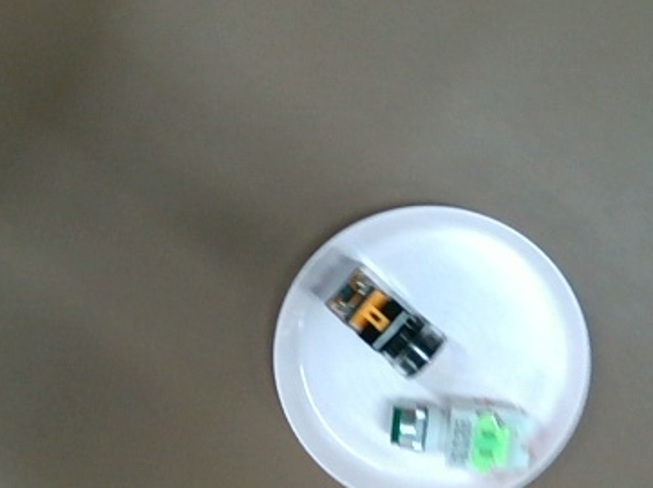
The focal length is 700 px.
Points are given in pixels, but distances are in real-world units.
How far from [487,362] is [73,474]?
11.20 inches

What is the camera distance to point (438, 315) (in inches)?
16.28

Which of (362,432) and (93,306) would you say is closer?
(362,432)

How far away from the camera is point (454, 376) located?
1.361ft

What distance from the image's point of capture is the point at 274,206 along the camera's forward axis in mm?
429

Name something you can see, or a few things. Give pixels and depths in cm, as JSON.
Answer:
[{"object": "pink plate", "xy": [465, 434], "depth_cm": 39.7}]

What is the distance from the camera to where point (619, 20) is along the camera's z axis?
0.395 meters

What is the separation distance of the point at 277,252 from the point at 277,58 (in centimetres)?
11.3

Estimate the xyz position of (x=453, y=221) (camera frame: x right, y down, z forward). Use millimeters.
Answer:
(73, -13, 404)

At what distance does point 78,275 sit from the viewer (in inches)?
17.72

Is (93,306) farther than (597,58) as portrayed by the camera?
Yes

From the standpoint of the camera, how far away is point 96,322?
0.450 meters

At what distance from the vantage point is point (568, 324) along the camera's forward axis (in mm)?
399

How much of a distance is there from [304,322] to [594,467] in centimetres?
19.8

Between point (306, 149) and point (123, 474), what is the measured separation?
0.804 feet

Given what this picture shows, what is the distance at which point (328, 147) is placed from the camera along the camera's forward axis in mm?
422

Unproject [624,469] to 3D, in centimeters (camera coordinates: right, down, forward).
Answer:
(18.2, 13.7, 41.0)
